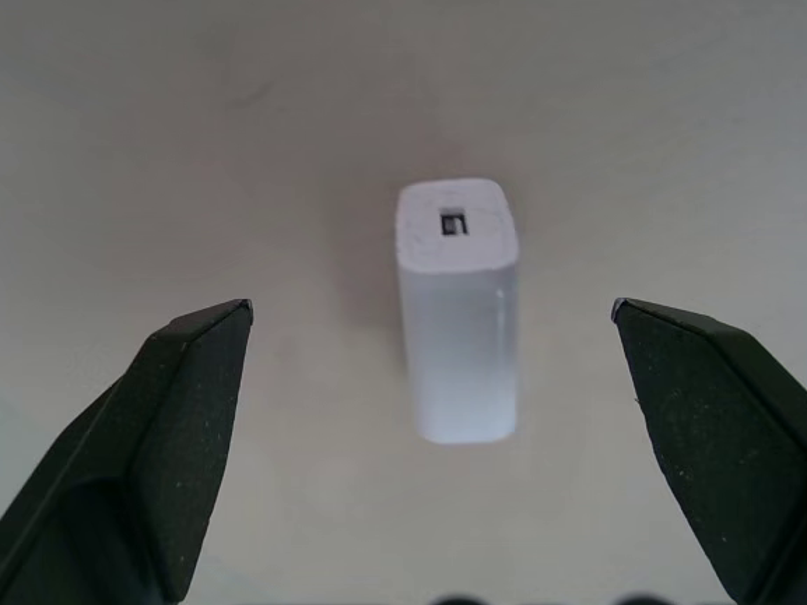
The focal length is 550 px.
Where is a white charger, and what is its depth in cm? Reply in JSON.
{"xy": [456, 308], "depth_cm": 10.5}
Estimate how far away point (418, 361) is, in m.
0.115
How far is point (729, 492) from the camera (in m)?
0.070
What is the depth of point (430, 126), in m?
0.107
